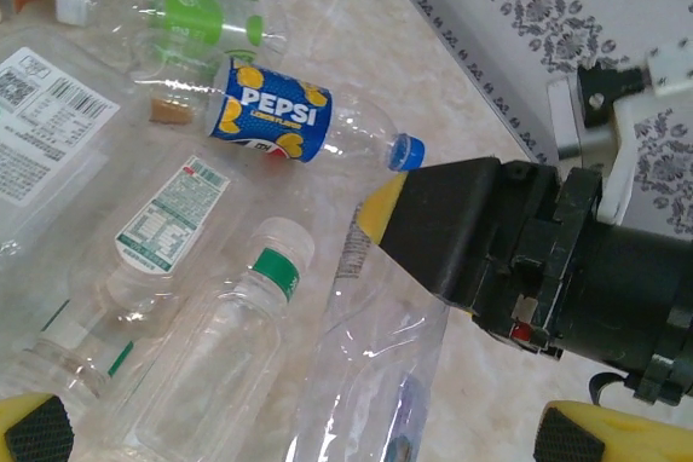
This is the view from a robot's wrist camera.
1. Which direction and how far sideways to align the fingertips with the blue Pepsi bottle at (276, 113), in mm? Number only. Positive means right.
-17
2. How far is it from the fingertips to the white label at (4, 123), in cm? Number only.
22.9
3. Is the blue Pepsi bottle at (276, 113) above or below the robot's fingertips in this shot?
above
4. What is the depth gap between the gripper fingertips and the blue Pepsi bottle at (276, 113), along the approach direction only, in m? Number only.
0.259
